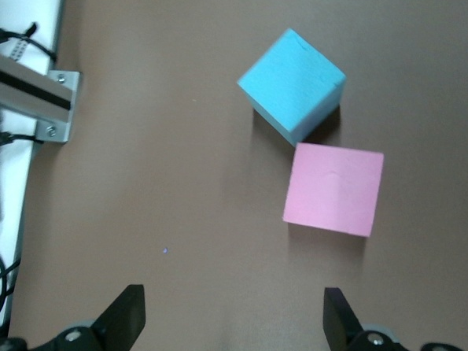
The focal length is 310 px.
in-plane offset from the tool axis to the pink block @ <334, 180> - right by 2.7 in, up by 2.5 in
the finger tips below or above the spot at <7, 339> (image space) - above
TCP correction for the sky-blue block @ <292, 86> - right by 1.6 in, up by 5.2 in
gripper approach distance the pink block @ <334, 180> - 2.5 in
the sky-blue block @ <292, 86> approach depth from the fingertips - 3.1 in
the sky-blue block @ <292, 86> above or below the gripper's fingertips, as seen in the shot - above
